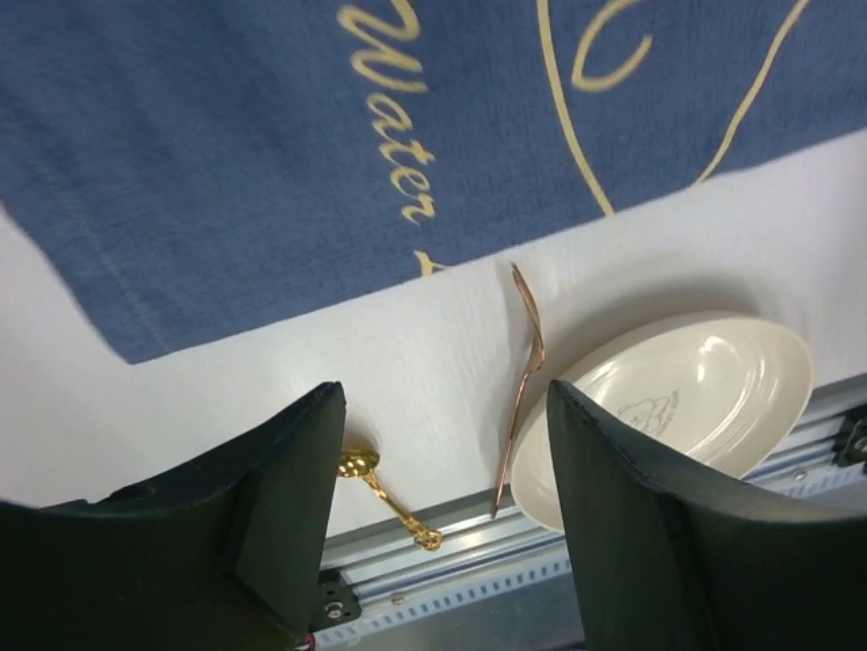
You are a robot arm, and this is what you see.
Going by the photo, to move the blue cloth near x=224, y=168 to where the gold spoon near x=356, y=461 is, would you go right or left?
right

which way does the blue cloth near x=224, y=168 move in the image to get to the gold spoon near x=356, y=461, up or down?
down

Does forward motion of 3 centimetres put the gripper's fingertips on the near side of the point level with the gold spoon near x=356, y=461?
yep

Which is it for the blue cloth near x=224, y=168 to reach the gold spoon near x=356, y=461: farther from the camera, or closer to it?
farther

